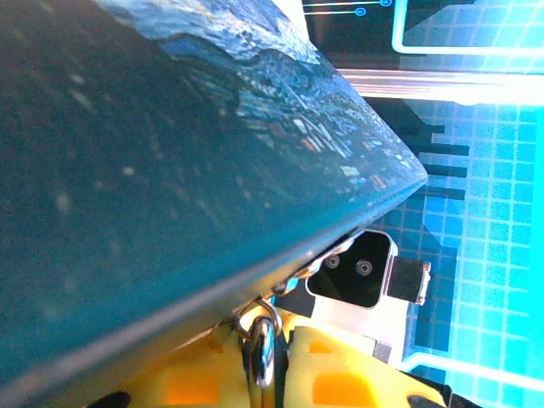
Relative to the camera, pixel (x=446, y=289) sits at a depth of 65 cm.
The distance separating pixel (x=449, y=280) and pixel (x=470, y=229) is roughly 10 cm.
From pixel (x=484, y=366) to pixel (x=442, y=59) it is 53 cm.
As for pixel (x=484, y=366) and pixel (x=479, y=68), the farther away is pixel (x=479, y=68).
